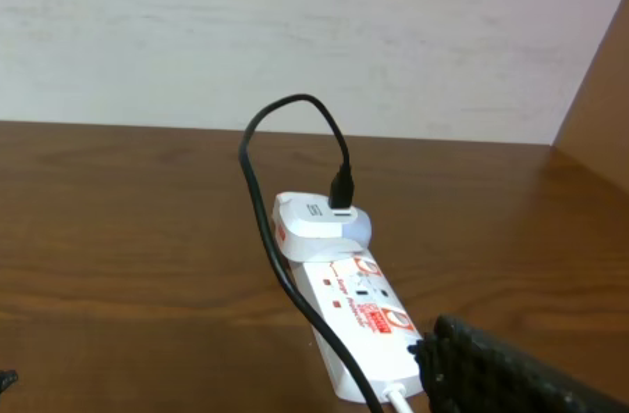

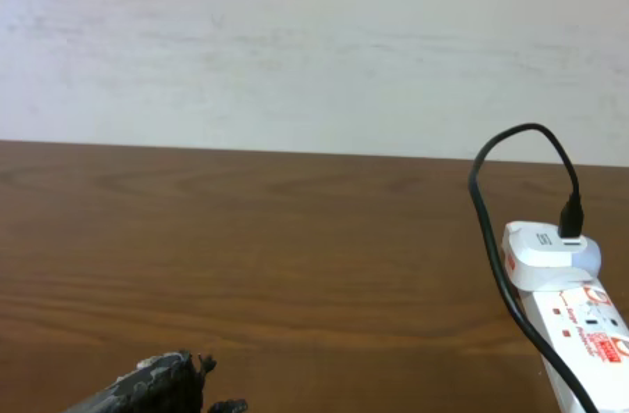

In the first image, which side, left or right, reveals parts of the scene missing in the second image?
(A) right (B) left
A
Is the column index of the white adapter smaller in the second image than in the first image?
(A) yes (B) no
B
